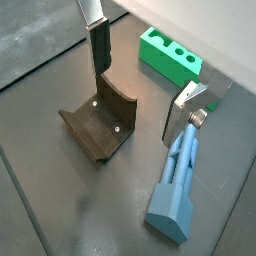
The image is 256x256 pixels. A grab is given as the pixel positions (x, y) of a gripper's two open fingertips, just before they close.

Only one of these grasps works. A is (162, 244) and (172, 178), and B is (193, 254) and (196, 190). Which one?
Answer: A

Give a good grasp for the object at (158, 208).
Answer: [[167, 244], [171, 181]]

